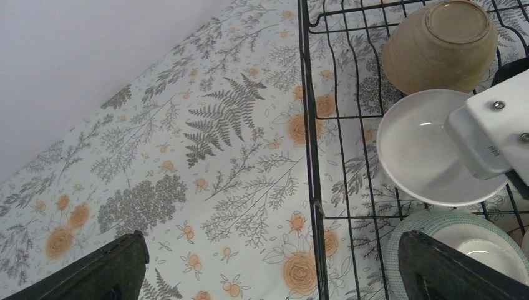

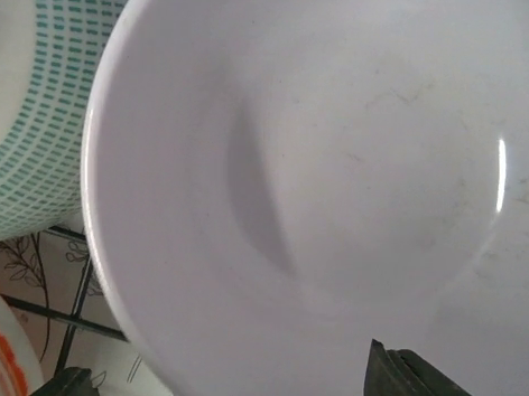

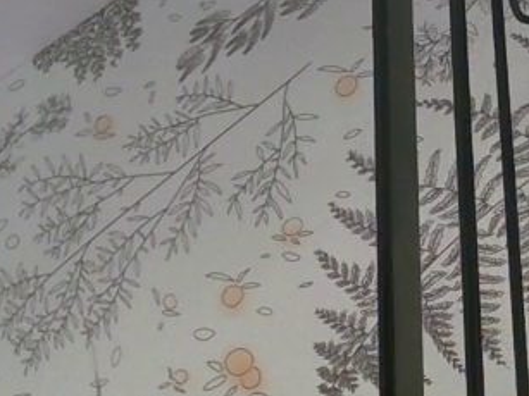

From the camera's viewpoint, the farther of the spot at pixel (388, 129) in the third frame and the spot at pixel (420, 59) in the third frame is the spot at pixel (420, 59) in the third frame.
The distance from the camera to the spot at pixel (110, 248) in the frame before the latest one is 0.083 m.
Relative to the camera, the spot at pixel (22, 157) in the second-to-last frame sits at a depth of 0.092 m.
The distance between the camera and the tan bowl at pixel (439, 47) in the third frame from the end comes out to 0.269 m.
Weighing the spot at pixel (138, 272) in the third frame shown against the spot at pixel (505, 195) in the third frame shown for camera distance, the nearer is the spot at pixel (505, 195) in the third frame shown.
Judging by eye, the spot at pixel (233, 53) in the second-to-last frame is 0.109 m from the camera.
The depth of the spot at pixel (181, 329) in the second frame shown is 0.096 m.
